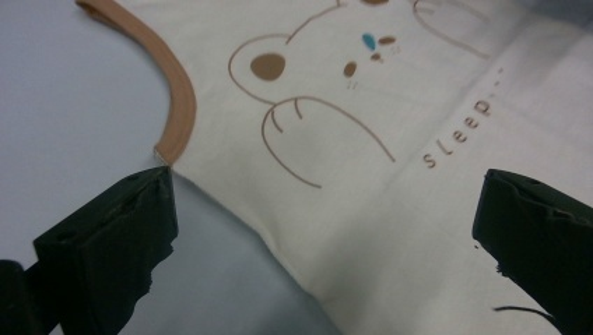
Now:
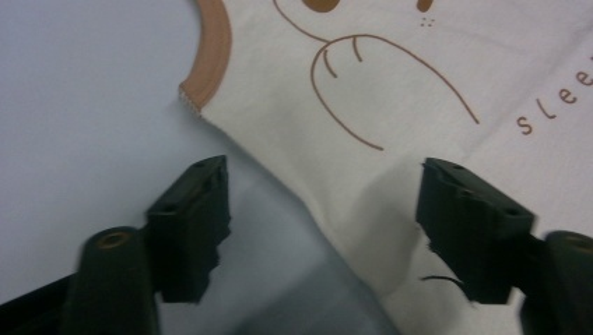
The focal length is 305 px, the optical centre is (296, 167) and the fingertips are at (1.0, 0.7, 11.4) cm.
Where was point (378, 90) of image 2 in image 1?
[316, 140]
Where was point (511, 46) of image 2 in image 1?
[416, 101]
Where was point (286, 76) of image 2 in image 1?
[241, 133]
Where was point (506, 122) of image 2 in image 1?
[415, 159]
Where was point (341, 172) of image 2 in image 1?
[288, 208]
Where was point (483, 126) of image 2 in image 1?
[398, 163]
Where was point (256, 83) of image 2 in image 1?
[217, 140]
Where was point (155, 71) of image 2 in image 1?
[133, 137]
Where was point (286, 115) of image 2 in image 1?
[242, 164]
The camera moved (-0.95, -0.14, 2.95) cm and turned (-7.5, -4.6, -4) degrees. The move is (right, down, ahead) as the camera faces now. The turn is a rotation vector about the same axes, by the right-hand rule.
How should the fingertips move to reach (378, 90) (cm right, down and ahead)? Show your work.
In image 1: (316, 140)
Lens distortion: small
Corrected for the turn = (316, 140) rotated by (7.5, 4.6, 4) degrees = (345, 101)
Parallax in x = 345 - 378 = -33 px
Pixels from centre = 345 - 296 = 49 px
Depth = (focal length * move right - pixels from centre * move ahead) / parallax = (305 * (-0.95) - 49 * 2.95) / (-33) = (-289.75 - 144.55) / (-33) = -434.3 / (-33) = 13.2 cm
Right of the camera = (x - centre x) * depth / focal length = (378 - 296) * 13.2 / 305 = 3.5 cm
Down from the camera = (y - centre y) * depth / focal length = (90 - 167) * 13.2 / 305 = -3.3 cm
Offset = (right, down, depth) - fingertips = (3.5, -3.3, 13.2) - (1.0, 0.7, 11.4) = (2.5, -4.0, 1.8) cm
Would the fingertips close on that exact spot? no
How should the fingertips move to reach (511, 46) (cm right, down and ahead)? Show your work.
In image 1: (416, 101)
Lens distortion: small
Corrected for the turn = (416, 101) rotated by (7.5, 4.6, 4) degrees = (457, 65)
Parallax in x = 457 - 511 = -54 px
Pixels from centre = 457 - 296 = 161 px
Depth = (focal length * move right - pixels from centre * move ahead) / parallax = (305 * (-0.95) - 161 * 2.95) / (-54) = (-289.75 - 474.95) / (-54) = -764.7 / (-54) = 14.2 cm
Right of the camera = (x - centre x) * depth / focal length = (511 - 296) * 14.2 / 305 = 10.0 cm
Down from the camera = (y - centre y) * depth / focal length = (46 - 167) * 14.2 / 305 = -5.6 cm
Offset = (right, down, depth) - fingertips = (10.0, -5.6, 14.2) - (1.0, 0.7, 11.4) = (9.0, -6.3, 2.8) cm
Would the fingertips close on that exact spot? no
